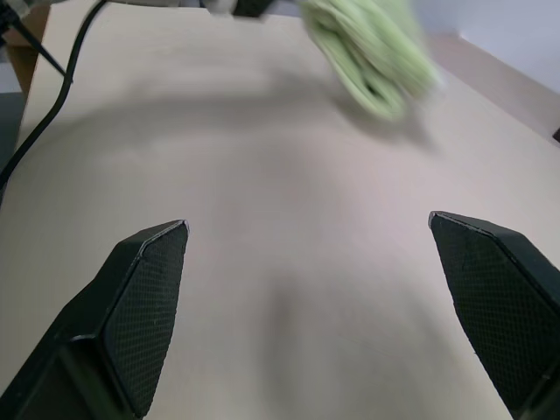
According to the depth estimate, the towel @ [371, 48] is 0.292 meters from the camera.
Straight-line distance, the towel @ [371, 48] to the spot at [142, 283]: 0.290 meters.
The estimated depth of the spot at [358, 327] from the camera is 0.185 meters.
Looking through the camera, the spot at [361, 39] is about 0.290 meters away.
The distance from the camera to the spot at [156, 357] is 0.075 meters.
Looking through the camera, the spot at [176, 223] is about 0.094 meters away.
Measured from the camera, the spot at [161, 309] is 0.079 meters away.
